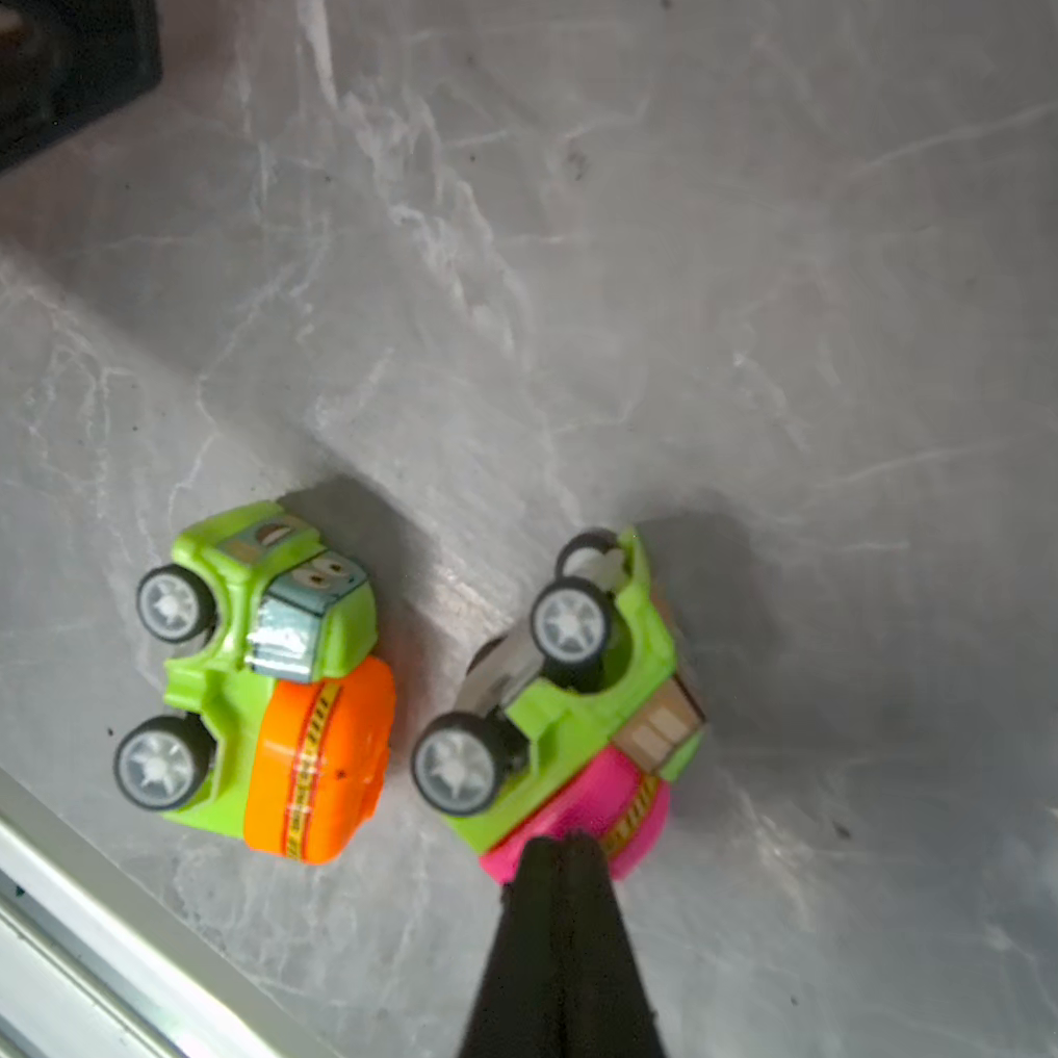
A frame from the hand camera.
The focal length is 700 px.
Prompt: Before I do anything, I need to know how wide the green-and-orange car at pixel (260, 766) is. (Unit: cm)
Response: Maybe 3.5 cm.

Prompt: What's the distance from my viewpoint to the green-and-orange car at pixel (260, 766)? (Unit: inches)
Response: The depth is 4.2 in.

